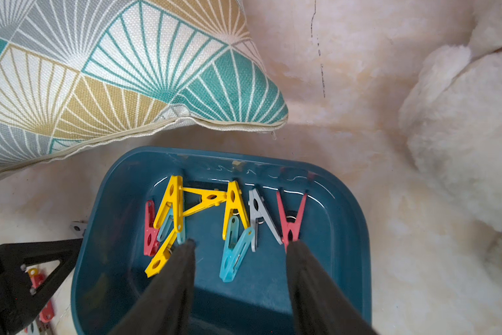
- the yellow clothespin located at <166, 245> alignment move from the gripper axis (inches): 3.2 left, 4.9 down
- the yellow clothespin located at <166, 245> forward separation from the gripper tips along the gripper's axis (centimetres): 10.5
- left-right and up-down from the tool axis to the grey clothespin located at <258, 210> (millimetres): 21 right, 81 down
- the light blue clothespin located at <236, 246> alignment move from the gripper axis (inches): 0.1 left, 4.2 down
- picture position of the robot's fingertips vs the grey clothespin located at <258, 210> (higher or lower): lower
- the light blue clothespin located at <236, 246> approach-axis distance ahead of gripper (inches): 3.5
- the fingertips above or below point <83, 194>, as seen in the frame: below
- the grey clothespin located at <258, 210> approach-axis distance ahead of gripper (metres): 0.111
